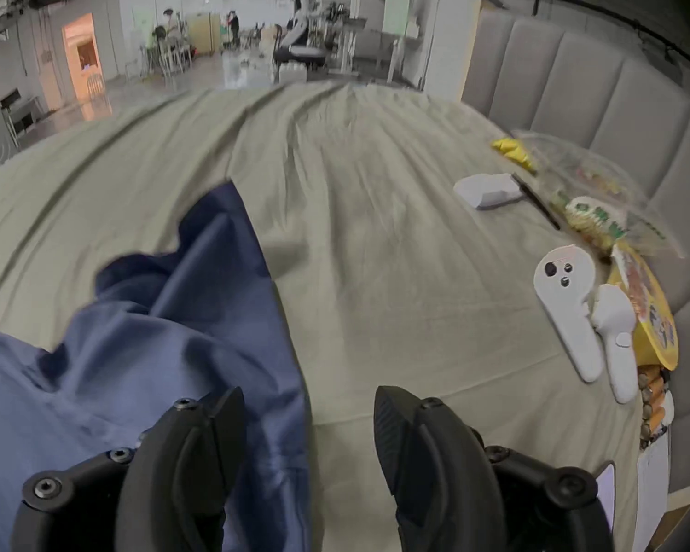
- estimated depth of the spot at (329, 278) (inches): 7.7
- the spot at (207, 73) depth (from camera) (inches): 116.6
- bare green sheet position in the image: (370, 235)
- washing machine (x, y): Can't see any washing machine
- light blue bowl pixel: Can't see any light blue bowl
